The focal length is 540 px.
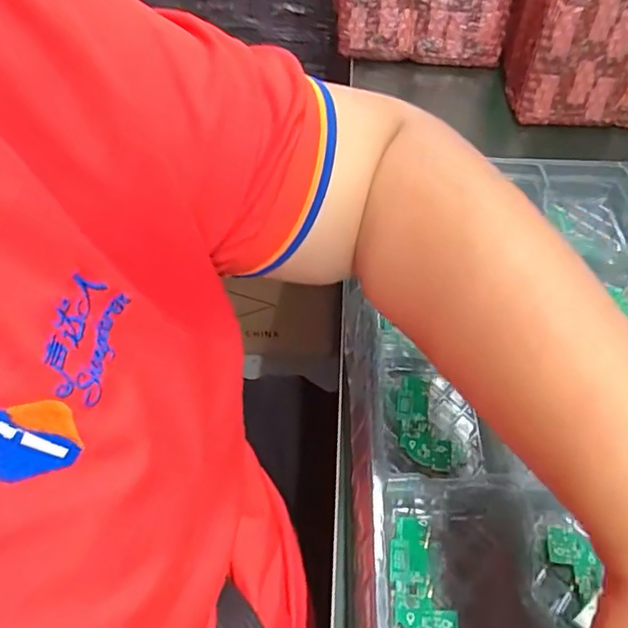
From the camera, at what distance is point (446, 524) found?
0.301 m

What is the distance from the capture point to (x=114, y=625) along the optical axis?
0.187m

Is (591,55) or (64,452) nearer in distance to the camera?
(64,452)

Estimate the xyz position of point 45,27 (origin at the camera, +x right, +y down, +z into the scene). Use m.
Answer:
(-0.081, -0.088, 0.166)

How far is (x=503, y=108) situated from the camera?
1.940 feet

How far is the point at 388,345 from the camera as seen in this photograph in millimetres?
358

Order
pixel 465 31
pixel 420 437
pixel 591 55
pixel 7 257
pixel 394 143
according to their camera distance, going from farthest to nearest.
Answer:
1. pixel 465 31
2. pixel 591 55
3. pixel 420 437
4. pixel 394 143
5. pixel 7 257

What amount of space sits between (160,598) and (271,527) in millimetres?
155

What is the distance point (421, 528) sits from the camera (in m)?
0.298

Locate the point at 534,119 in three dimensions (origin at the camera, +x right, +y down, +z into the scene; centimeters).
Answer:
(24.1, -21.3, 55.3)

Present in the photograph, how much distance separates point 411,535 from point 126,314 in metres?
0.193

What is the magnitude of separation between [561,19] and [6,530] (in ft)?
1.854

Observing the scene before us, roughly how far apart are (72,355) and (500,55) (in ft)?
2.085

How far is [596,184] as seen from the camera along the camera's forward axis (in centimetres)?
45.0

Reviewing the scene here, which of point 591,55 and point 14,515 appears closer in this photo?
point 14,515

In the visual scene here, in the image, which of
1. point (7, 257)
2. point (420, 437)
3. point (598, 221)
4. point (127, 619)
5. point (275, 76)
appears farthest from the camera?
point (598, 221)

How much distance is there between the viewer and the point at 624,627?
159mm

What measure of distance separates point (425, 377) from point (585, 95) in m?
0.398

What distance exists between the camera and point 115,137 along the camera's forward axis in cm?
18.4

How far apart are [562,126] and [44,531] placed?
1.910 ft

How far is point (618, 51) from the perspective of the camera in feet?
1.643

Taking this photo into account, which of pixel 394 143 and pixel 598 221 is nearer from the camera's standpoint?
pixel 394 143

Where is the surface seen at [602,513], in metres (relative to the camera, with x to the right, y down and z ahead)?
(0.092, 0.063, 0.167)
